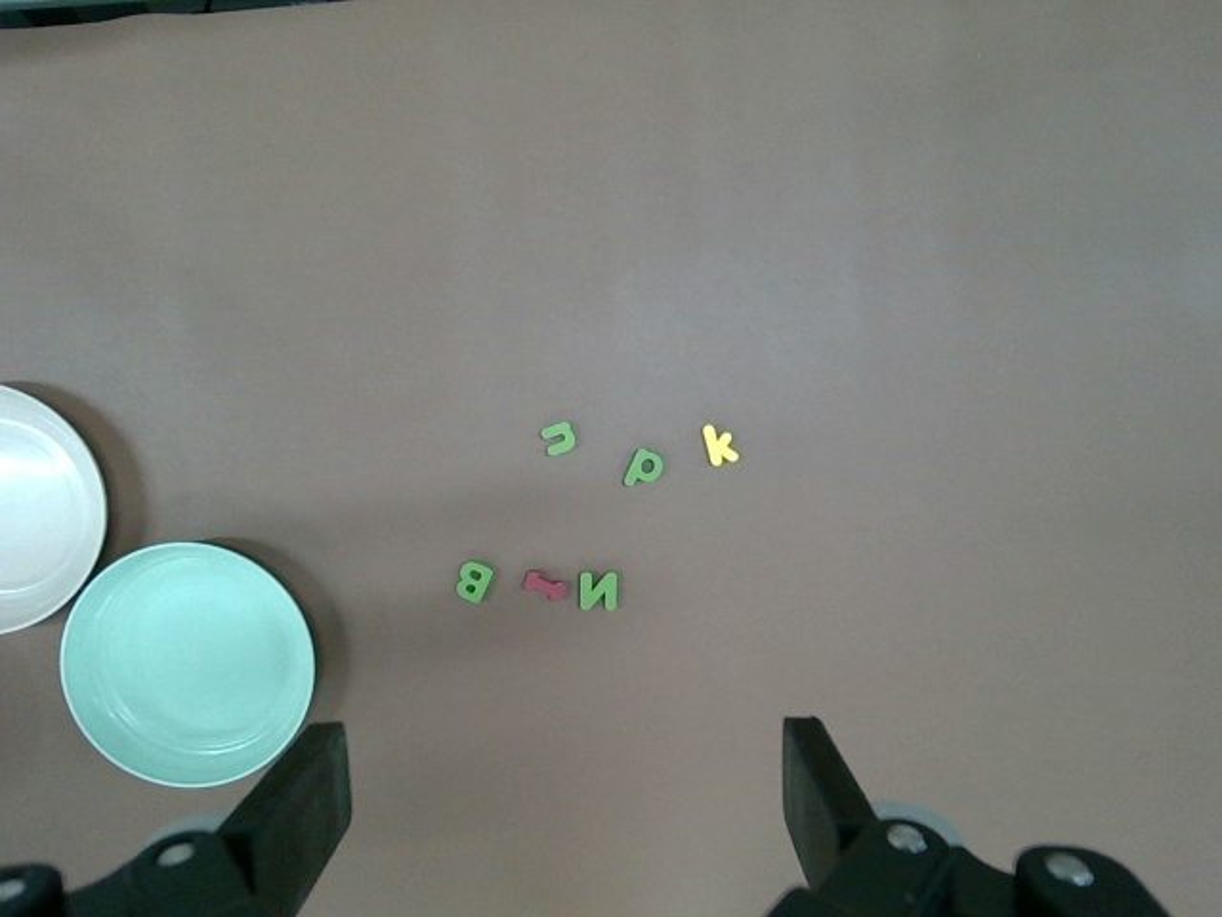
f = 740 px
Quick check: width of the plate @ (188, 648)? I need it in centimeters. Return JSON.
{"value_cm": 19.6}
